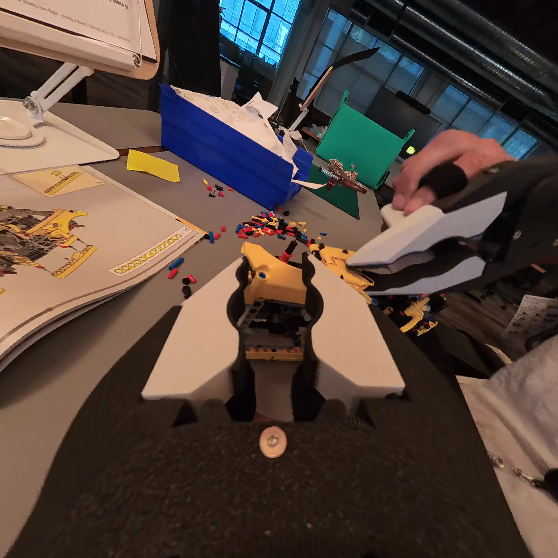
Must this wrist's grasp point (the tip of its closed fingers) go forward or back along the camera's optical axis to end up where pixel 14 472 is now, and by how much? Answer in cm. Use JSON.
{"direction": "back", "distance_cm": 3.5}

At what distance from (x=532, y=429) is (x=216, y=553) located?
1.151 ft

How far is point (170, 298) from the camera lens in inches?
9.11

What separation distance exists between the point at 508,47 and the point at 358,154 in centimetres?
485.6

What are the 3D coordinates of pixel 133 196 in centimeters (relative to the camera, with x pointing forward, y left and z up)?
(31.9, 19.9, 11.2)

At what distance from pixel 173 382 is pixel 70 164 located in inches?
15.30

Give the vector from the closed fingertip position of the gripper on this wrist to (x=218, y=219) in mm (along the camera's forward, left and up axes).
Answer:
(223, 97, 80)

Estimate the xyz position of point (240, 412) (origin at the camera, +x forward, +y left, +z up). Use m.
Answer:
(0.184, 0.030, -0.105)

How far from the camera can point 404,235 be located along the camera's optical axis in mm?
152

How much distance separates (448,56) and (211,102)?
6.57m

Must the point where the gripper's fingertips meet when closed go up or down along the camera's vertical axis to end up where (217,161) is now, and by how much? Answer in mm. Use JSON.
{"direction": "up", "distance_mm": 217}

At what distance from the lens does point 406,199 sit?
0.605 feet

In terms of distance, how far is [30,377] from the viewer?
146mm

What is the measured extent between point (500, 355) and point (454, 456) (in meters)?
0.64

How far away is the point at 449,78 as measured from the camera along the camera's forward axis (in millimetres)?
4850

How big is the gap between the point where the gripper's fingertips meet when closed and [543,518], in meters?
0.31

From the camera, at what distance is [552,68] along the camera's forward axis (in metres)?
3.46

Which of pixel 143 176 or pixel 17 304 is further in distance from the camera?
pixel 143 176

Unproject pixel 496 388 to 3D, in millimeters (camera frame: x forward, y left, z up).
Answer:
(286, -266, -133)

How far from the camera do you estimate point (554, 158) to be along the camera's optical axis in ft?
0.46

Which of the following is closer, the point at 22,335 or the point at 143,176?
the point at 22,335

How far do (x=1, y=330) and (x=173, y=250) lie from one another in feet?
0.54

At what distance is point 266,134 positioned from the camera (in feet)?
1.60

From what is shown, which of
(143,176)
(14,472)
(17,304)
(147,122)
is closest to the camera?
(14,472)

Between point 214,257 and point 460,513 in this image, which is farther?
point 214,257

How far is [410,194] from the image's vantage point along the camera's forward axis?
0.600 feet

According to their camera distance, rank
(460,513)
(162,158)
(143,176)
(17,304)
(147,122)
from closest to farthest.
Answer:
(460,513), (17,304), (143,176), (162,158), (147,122)
